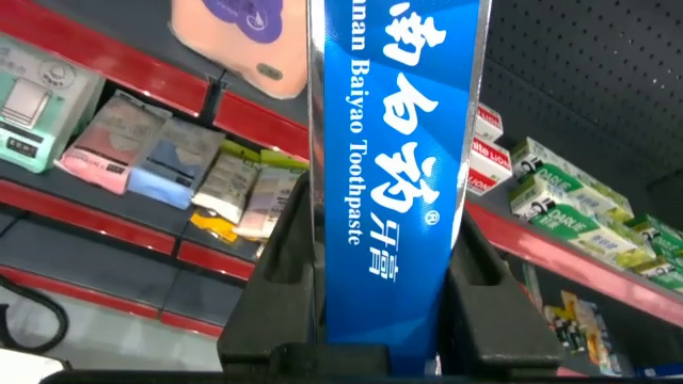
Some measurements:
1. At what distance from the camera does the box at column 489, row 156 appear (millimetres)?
419
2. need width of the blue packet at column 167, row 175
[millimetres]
123
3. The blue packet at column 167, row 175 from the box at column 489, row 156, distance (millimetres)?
589
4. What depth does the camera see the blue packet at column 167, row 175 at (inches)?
27.4
